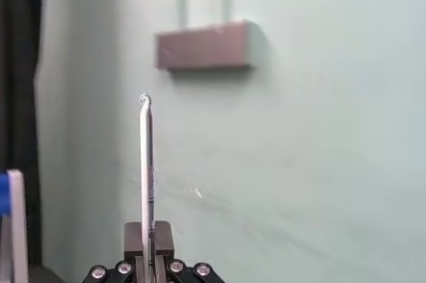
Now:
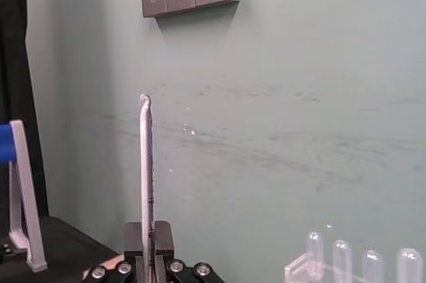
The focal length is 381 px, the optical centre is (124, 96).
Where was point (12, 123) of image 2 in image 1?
[9, 173]
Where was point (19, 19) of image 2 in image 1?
[32, 59]
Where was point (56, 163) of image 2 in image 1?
[57, 201]
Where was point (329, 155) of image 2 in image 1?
[342, 242]
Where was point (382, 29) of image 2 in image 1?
[406, 116]
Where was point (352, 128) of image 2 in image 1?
[369, 217]
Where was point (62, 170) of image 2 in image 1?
[62, 210]
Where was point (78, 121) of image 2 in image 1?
[83, 162]
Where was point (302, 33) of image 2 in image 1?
[320, 108]
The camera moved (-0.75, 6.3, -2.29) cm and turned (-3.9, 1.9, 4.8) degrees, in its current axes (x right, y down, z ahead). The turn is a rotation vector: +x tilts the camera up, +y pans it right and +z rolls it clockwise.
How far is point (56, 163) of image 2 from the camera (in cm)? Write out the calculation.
Same point in image 1: (57, 201)
Lens distortion: small
With the camera's turn undone = (57, 201) rotated by (3.9, -1.9, -4.8) degrees = (53, 180)
Parallax in y = 180 - 163 = 17 px
Pixels from centre = 180 - 96 = 84 px
Depth = (focal length · move down - pixels from centre · move ahead) / parallax = (381 · 6.3 - 84 · (-2.29)) / 17 = (2400.3 - (-192.36)) / 17 = 2592.66 / 17 = 152.5 cm
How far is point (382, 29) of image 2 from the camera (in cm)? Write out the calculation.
Same point in image 1: (406, 116)
Lens distortion: too large to triangulate
Depth by eye ≈ 58.5 cm
